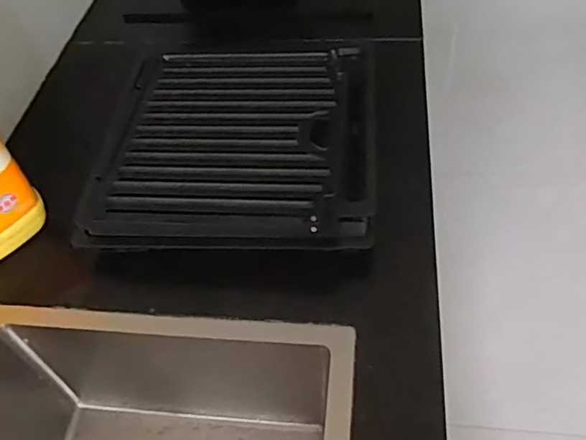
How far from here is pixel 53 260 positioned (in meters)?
0.65

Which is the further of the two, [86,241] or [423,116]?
[423,116]

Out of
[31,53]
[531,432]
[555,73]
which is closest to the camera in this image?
[31,53]

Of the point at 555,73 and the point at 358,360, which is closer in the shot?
the point at 358,360

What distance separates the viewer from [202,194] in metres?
0.62

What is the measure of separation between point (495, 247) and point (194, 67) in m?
1.15

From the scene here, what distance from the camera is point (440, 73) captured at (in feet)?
8.48

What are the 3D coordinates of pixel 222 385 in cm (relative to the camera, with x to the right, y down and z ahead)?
(-8.8, 20.8, 69.4)

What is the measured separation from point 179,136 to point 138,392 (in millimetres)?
334

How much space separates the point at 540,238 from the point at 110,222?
53.53 inches

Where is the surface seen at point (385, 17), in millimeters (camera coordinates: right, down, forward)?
(146, -319, 870)

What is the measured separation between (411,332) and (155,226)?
29.2cm

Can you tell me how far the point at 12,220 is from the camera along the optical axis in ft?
2.01

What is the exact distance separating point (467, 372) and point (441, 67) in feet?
5.46

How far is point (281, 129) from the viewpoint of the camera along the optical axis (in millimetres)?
666

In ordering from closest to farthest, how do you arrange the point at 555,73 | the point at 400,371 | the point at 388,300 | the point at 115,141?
the point at 400,371 < the point at 388,300 < the point at 115,141 < the point at 555,73

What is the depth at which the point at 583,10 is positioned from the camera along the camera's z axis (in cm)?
208.3

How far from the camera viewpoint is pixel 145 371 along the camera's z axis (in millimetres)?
707

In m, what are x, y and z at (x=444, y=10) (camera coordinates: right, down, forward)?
(0.676, -0.936, 2.465)

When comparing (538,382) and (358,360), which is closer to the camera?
(358,360)

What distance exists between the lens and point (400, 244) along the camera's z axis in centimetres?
59.9

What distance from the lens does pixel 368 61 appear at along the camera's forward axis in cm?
71.0

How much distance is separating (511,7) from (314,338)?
2.17 m
